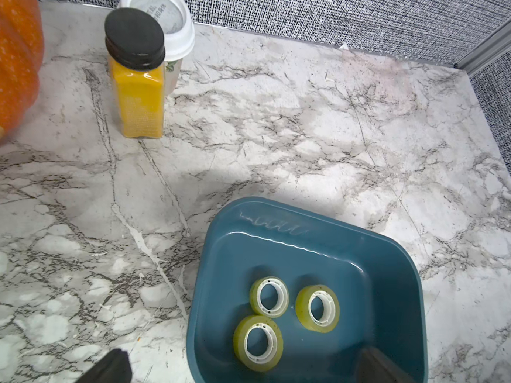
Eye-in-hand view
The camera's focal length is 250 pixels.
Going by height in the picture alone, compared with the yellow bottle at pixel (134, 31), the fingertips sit lower.
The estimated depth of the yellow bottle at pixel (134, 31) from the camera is 181 millimetres.
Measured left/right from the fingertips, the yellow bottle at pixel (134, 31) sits 76 millimetres left.
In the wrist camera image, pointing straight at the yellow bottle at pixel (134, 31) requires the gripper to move up.
